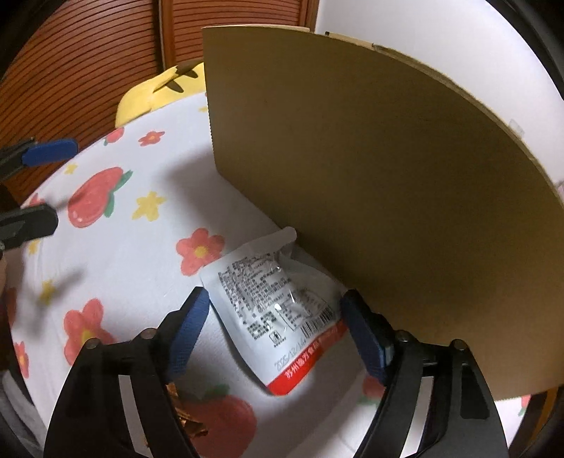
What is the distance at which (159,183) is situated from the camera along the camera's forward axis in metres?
0.168

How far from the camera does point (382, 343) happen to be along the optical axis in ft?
0.223

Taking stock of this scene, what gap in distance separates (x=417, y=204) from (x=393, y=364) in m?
0.058

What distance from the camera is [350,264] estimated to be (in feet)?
0.370

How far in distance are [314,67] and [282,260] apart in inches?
3.80

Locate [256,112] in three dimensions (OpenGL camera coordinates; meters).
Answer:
(-0.009, 0.059, -0.093)

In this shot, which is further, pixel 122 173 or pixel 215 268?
pixel 122 173

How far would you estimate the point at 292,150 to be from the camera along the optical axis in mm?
93

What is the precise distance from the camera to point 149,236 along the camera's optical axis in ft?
0.453

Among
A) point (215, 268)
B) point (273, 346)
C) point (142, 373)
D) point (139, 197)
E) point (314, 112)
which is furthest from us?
point (139, 197)

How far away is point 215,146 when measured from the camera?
5.95 inches

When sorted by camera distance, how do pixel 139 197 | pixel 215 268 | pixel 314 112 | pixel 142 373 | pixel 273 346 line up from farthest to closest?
pixel 139 197 → pixel 215 268 → pixel 273 346 → pixel 314 112 → pixel 142 373

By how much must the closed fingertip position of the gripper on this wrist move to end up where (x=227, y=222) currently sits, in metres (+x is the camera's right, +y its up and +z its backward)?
(-0.036, 0.044, -0.021)

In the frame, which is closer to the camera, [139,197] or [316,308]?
[316,308]

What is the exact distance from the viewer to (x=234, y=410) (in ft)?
0.279

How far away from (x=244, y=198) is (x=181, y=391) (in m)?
0.140

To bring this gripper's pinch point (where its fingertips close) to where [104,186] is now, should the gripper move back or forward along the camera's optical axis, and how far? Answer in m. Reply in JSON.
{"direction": "forward", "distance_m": 0.033}

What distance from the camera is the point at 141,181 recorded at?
16.7 cm

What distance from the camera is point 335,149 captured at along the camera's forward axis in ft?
0.245

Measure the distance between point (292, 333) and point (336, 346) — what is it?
37 millimetres

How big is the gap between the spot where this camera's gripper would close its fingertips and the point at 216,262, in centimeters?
4.3

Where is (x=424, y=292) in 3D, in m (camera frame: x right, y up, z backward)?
(0.066, -0.026, -0.078)

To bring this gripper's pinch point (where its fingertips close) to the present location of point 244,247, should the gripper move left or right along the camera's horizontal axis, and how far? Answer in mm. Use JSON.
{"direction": "left", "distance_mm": 22}

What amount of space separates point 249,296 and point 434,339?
0.354 feet

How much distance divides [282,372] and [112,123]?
2.602ft

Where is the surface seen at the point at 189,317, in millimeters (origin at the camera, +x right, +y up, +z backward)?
(-39, -38, -87)

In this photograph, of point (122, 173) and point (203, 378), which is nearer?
point (203, 378)
